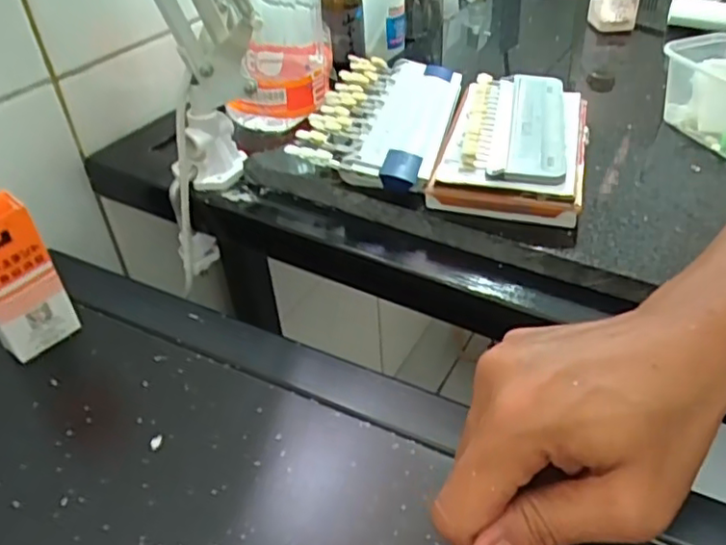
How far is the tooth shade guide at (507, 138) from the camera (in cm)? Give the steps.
Edge pixels: (515, 75), (515, 184)
True span ≈ 7.7 cm
Span in pixels = 184 − 75 = 109 px
Focal length ≈ 620 px
Depth = focal length × true span / span in pixels = 620 × 7.7 / 109 = 43.8 cm
